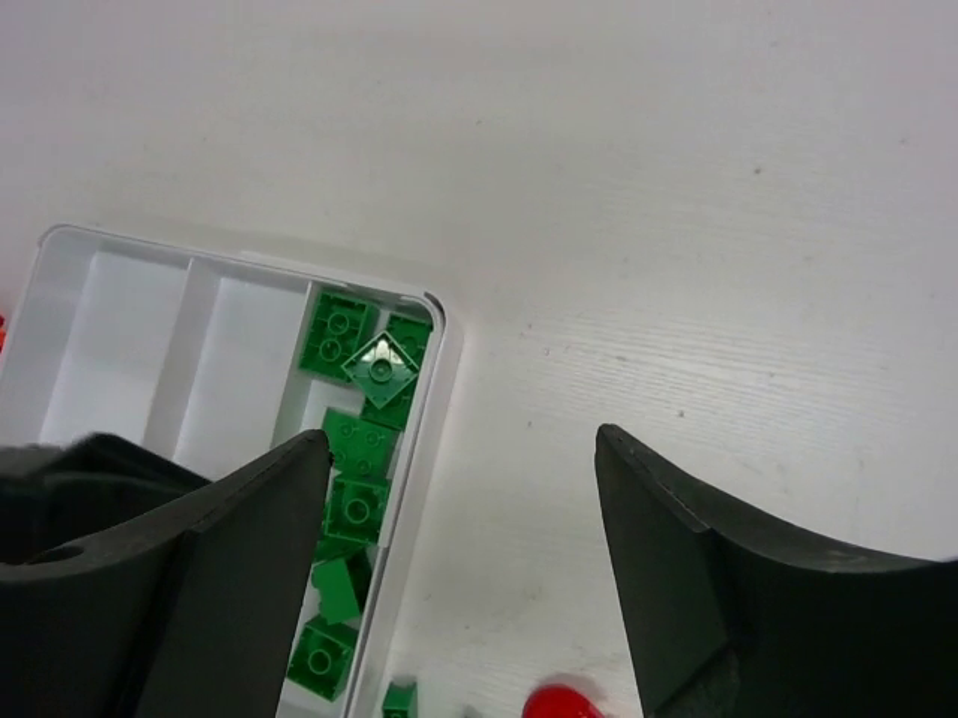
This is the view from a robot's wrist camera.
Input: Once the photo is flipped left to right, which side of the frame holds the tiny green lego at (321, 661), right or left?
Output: Right.
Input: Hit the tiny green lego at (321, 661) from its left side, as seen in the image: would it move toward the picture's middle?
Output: Yes.
